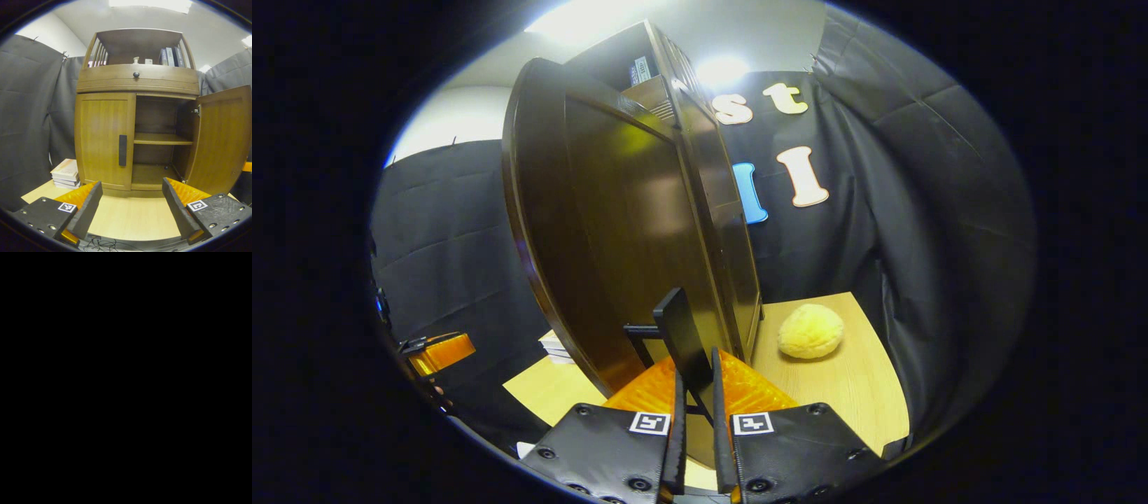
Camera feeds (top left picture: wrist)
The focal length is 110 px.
viewer distance to the spot at [58, 109] (metres) = 1.08
the black handle seen at [123, 150] camera range (metres) = 0.50
depth of the shelf seen at [161, 139] (metres) = 0.55
the spot at [129, 163] camera depth (metres) = 0.51
the spot at [88, 131] depth (from camera) (metres) = 0.52
